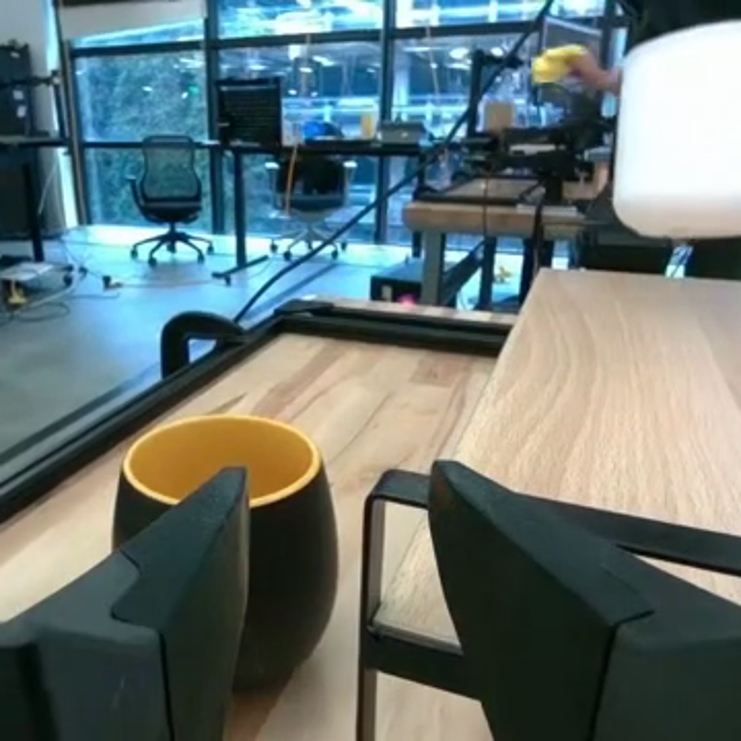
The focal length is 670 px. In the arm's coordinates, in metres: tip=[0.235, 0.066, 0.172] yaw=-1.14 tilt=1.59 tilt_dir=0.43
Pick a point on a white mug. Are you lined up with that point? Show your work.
White mug: pixel (711, 118)
Going straight down, the gripper lands at: (324, 725)
Offset right in the picture ≈ 0.200 m
Offset up in the picture ≈ 0.247 m
Picture right, in the arm's axes = (cos(yaw), sin(yaw)) = (cos(-1.14), sin(-1.14)) = (0.418, -0.909)
Picture up, in the arm's axes = (-sin(yaw), cos(yaw)) = (0.909, 0.418)
Move = offset right * picture right + offset up * picture up = 0.200 * (0.418, -0.909) + 0.247 * (0.909, 0.418) = (0.308, -0.079) m
New position = tip + move = (0.235, 0.066) + (0.308, -0.079) = (0.543, -0.013) m
Distance to move = sqrt(0.308^2 + (-0.079)^2) = 0.318 m
Lined up (within 0.02 m)? 0.318 >= 0.02, so no
